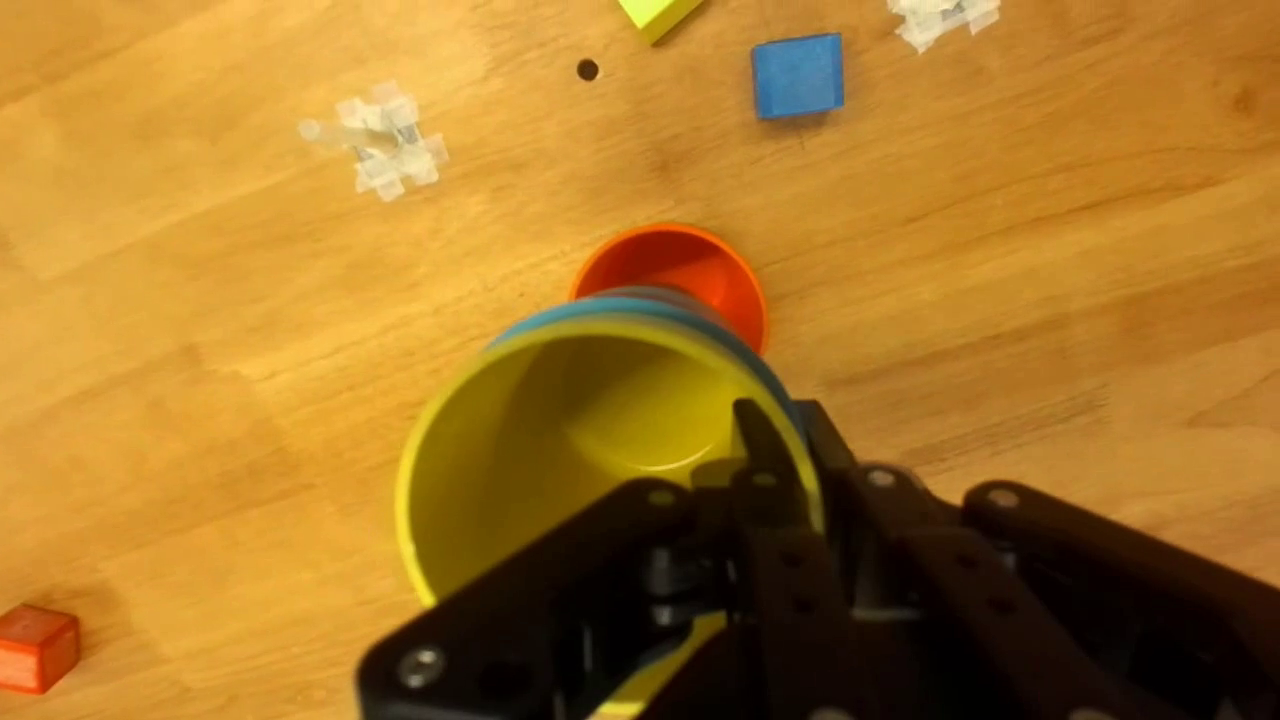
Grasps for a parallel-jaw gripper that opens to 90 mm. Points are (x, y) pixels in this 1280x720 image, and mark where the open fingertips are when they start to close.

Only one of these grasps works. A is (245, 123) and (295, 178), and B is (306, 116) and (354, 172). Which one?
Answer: B

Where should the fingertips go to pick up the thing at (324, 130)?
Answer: [[308, 105], [359, 172]]

